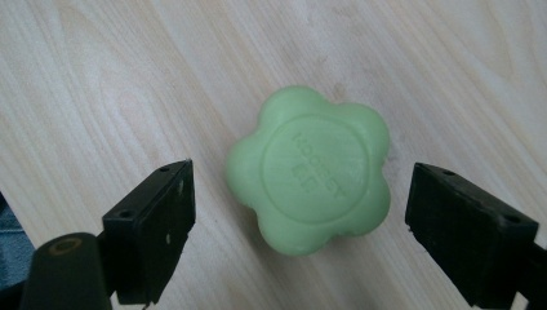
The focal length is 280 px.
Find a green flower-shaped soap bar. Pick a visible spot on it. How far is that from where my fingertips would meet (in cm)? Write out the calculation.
Where the fingertips would meet: at (295, 171), depth ~ 11.2 cm
Green flower-shaped soap bar: at (305, 176), depth ~ 9.9 cm
Ahead = object depth - fingertip depth = 9.9 - 11.2 = -1.3 cm
Right of the fingertips ~ 0.2 cm
Down from the fingertips ~ 0.1 cm
Straight-line distance = sqrt(ahead**2 + right**2 + down**2) = sqrt((-1.3)**2 + 0.2**2 + 0.1**2) = 1.3 cm
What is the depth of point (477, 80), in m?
0.139
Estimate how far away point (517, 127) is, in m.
0.138
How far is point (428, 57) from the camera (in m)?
0.138
